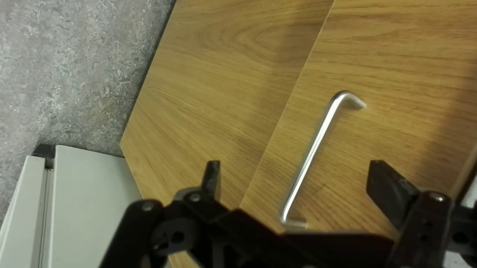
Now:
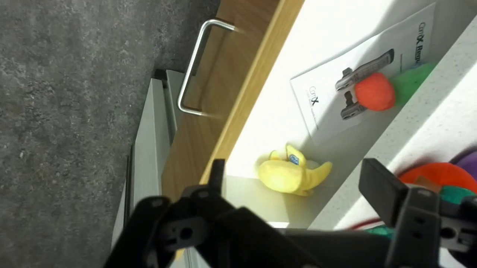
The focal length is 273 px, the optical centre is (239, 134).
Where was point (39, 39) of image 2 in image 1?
out of view
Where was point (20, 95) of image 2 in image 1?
out of view
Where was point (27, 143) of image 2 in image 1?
out of view
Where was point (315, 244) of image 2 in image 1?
on the gripper
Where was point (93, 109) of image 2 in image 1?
out of view
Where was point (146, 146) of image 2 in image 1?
out of view
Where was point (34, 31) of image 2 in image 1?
out of view
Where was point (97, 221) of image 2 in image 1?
out of view
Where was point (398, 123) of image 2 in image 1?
out of view
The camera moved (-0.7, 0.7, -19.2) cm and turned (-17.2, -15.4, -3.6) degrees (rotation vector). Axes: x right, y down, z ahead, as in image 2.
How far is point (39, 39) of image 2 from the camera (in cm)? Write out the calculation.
Match in image 1: out of view, so can't triangulate
Depth by eye ~ 92.1 cm
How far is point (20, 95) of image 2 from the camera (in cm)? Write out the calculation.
Match in image 1: out of view, so can't triangulate
Depth by eye ~ 101.0 cm
